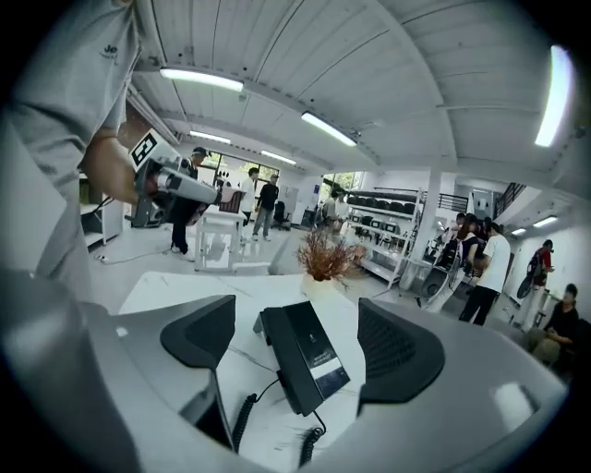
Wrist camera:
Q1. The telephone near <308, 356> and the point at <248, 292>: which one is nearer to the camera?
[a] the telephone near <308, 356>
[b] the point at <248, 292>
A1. a

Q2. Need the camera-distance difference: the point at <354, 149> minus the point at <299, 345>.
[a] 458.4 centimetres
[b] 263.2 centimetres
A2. b

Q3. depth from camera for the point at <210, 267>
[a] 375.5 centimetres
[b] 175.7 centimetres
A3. b

